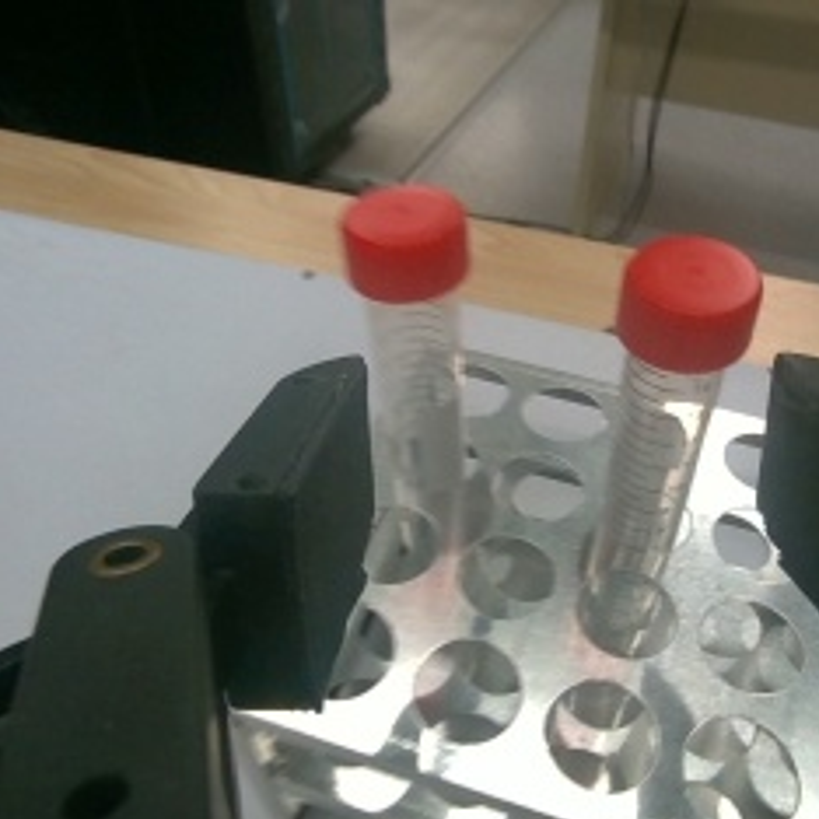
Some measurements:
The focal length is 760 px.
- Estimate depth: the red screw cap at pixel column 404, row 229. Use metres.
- ~0.120 m
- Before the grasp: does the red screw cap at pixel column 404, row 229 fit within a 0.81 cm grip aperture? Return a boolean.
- False
